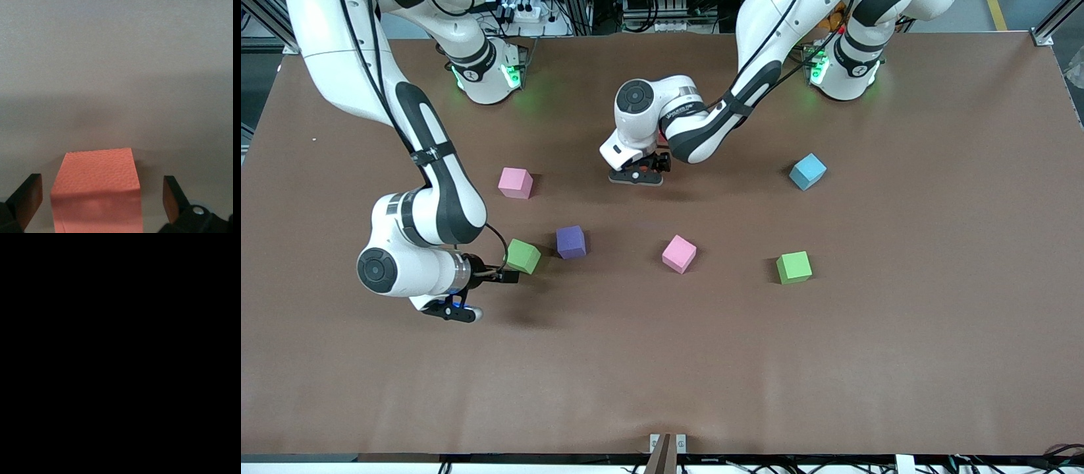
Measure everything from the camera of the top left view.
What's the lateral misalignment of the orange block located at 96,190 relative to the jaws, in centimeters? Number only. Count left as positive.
0.2

